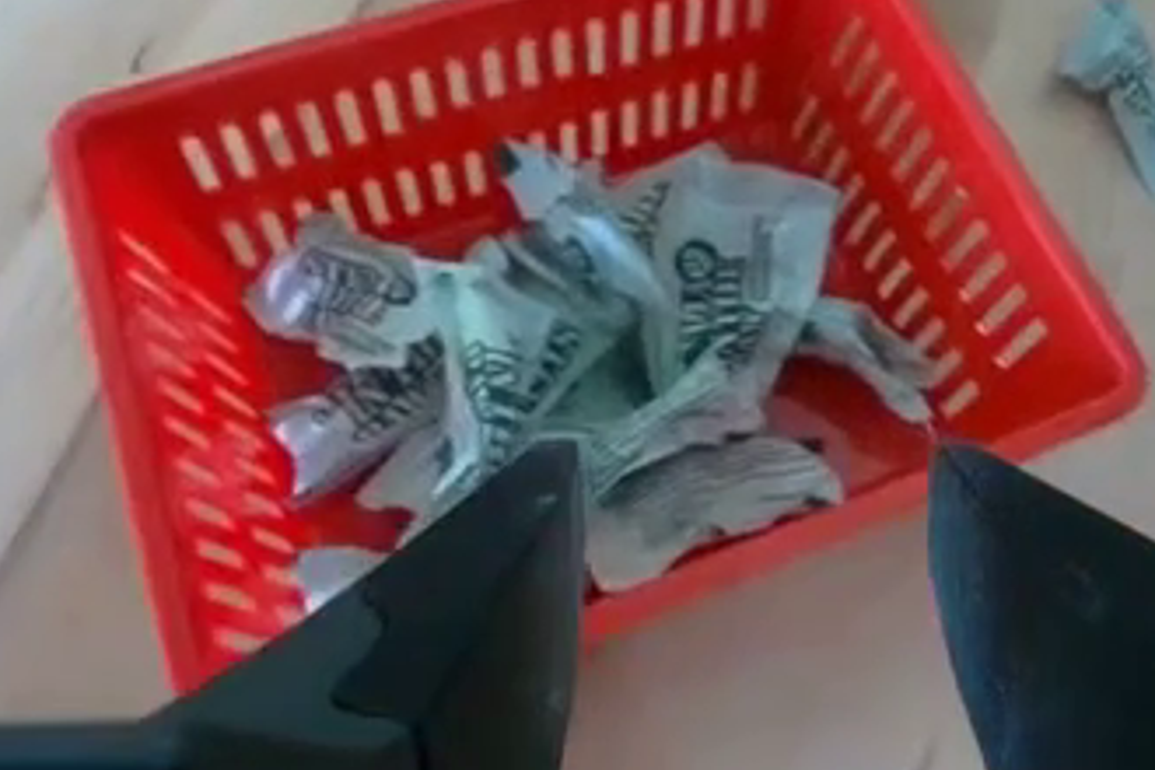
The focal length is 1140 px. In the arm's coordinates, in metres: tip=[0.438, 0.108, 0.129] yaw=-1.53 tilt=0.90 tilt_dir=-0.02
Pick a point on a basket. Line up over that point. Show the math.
Basket: pixel (575, 15)
Spot straight below the gripper: (664, 721)
Gap right in the picture ~ -0.022 m
Gap up in the picture ~ 0.115 m
Picture right, in the arm's axes = (cos(yaw), sin(yaw)) = (cos(-1.53), sin(-1.53)) = (0.041, -0.999)
Picture up, in the arm's axes = (-sin(yaw), cos(yaw)) = (0.999, 0.041)
Move = gap right * picture right + gap up * picture up = -0.022 * (0.041, -0.999) + 0.115 * (0.999, 0.041) = (0.114, 0.027) m
New position = tip + move = (0.438, 0.108) + (0.114, 0.027) = (0.552, 0.135) m
Length of the move = sqrt(0.114**2 + 0.027**2) = 0.117 m
Lined up already (within 0.02 m)? 0.117 >= 0.02, so no
